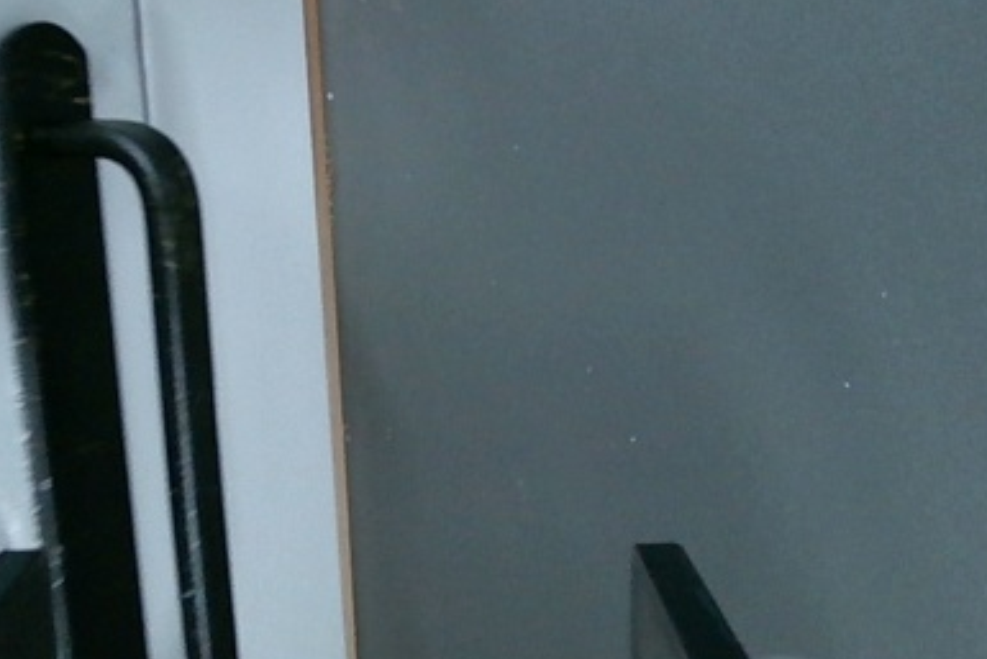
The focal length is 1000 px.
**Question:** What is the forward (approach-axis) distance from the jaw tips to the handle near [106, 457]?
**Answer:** 6.4 centimeters

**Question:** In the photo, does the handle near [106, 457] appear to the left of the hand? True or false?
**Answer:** true

